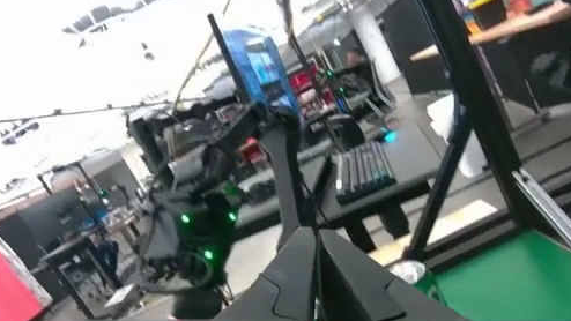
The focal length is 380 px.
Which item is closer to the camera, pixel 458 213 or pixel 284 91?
pixel 458 213

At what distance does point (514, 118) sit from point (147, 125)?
11.000 feet

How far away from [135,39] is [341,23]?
2.546 metres

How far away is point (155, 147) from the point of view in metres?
1.130

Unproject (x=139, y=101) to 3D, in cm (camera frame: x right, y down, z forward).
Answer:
(-186.2, -75.4, 477.3)

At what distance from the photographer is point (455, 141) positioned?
593 mm

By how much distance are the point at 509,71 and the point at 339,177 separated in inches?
110.52

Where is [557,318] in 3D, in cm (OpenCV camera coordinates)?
(32.5, 18.8, 43.6)

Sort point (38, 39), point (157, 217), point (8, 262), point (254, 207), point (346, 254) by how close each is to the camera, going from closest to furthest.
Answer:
point (346, 254) < point (157, 217) < point (254, 207) < point (38, 39) < point (8, 262)

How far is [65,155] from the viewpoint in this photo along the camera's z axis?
15.336 ft

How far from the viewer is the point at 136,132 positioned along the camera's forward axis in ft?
3.697

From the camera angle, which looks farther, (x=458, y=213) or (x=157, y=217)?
(x=458, y=213)

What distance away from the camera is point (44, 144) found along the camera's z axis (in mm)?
4596

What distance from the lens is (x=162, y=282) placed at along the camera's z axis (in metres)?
0.488

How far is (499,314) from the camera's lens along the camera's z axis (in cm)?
48.1

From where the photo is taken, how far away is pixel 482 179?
8.841ft

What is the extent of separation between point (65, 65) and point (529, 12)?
4.179m

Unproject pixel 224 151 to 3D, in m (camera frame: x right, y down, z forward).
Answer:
(-0.088, -0.012, 0.545)

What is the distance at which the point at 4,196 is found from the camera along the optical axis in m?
4.511

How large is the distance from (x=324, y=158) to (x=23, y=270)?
527.8cm

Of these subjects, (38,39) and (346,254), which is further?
(38,39)

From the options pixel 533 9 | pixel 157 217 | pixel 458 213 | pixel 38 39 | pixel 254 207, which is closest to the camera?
pixel 157 217

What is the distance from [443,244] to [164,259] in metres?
0.475
